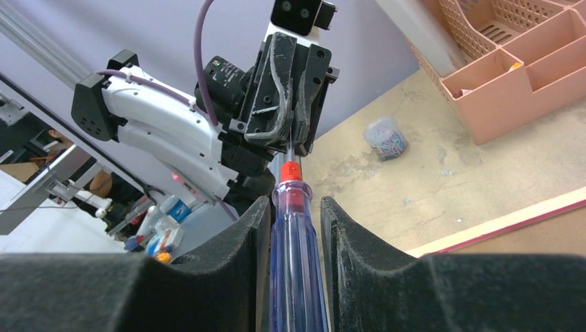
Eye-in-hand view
Tell me if the point at column 569, row 133 is beyond 20 inches from the camera. no
Tell me if the red collar near column 291, row 171 is beyond 13 inches from the camera. no
Tell me if the point at column 253, row 132 is beyond 13 inches from the camera. no
Tell me if the point at column 243, row 93 is beyond 24 inches from the camera. no
Tell me if the point at column 245, row 181 is beyond 10 inches from the camera. yes
Tell me if the point at column 432, row 167 is beyond 8 inches from the camera. yes
Work out how far the point at column 159, row 123 is from the camera's viewpoint. Measure in inches. Tell me briefly. Approximately 16.4 inches.
What's the distance from my viewpoint to the point at column 485, row 115, in inches? Answer in a sentence. It's 15.6 inches away.
